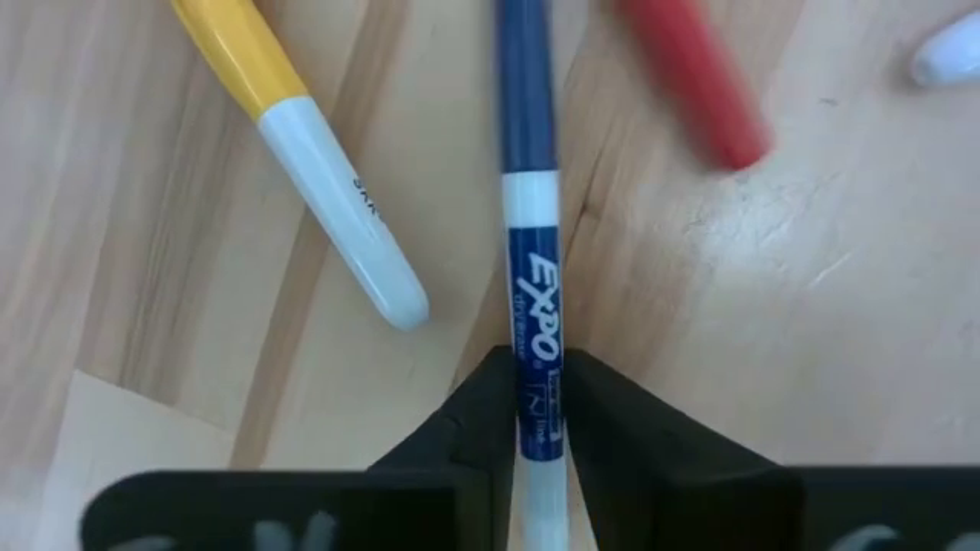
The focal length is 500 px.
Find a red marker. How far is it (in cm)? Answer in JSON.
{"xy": [697, 77], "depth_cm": 8.4}
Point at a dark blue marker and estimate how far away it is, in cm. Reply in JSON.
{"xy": [529, 184], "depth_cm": 8.5}
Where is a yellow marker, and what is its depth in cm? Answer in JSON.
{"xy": [308, 153], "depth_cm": 8.3}
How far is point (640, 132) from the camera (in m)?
0.09
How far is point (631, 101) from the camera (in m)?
0.09
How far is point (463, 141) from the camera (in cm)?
9.0
